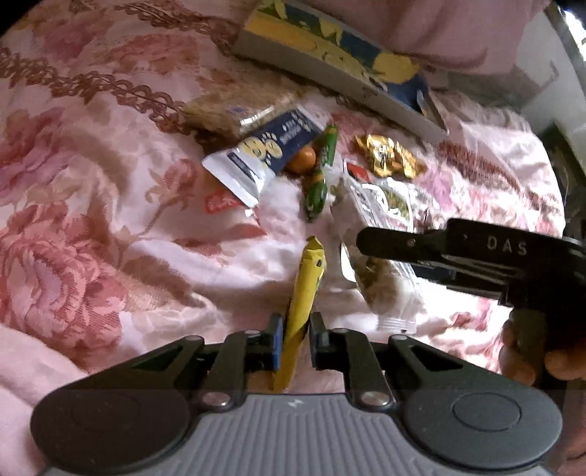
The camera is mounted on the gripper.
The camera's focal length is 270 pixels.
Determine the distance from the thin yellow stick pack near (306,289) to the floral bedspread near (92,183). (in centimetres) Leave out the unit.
17.2
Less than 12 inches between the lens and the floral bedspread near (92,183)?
yes
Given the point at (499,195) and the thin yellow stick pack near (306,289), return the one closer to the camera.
thin yellow stick pack near (306,289)
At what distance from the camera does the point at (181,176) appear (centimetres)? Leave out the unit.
18.4
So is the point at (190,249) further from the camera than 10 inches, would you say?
no
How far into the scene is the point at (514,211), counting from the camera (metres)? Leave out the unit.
0.427
